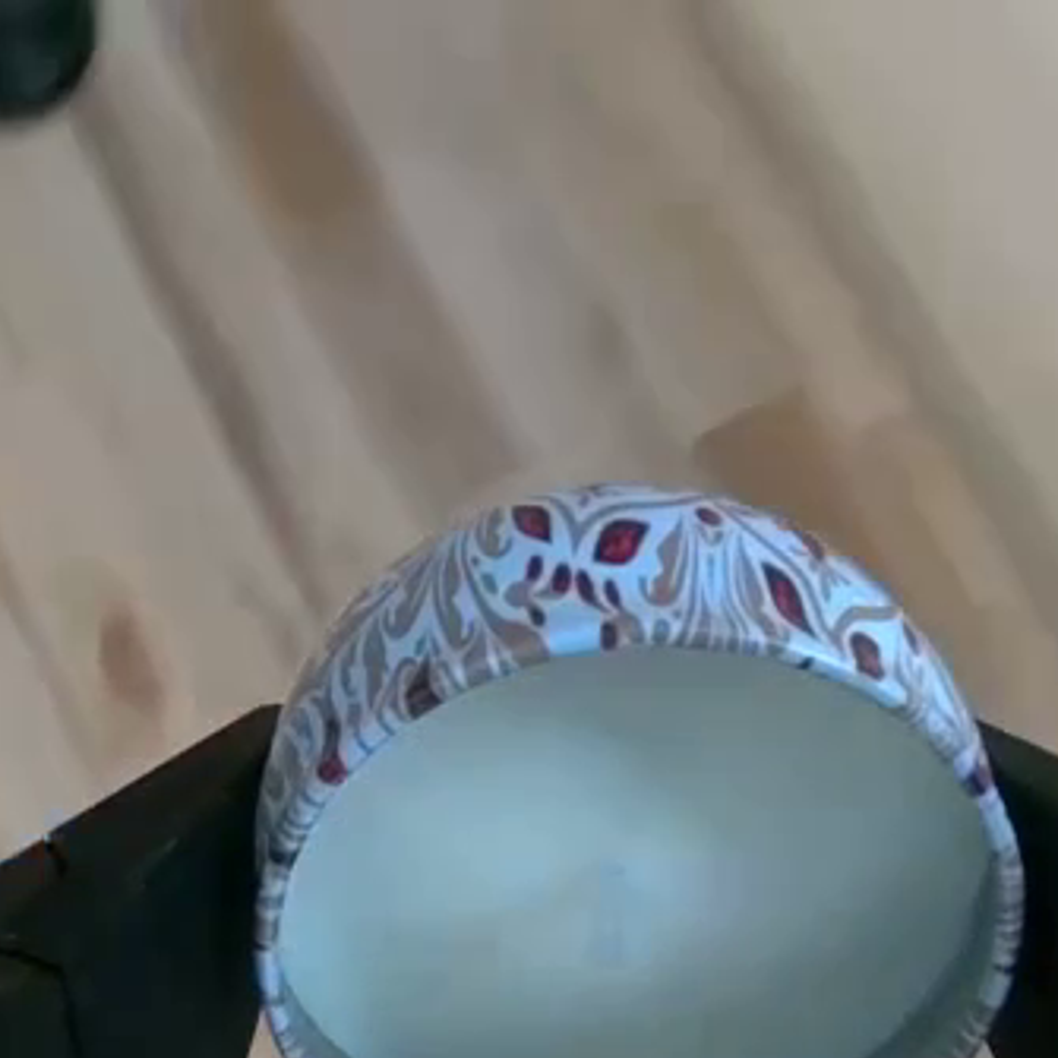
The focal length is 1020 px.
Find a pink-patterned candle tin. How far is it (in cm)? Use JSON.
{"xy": [642, 882], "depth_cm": 9.2}
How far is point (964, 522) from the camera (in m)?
0.292
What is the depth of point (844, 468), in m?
0.299
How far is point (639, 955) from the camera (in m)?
0.094
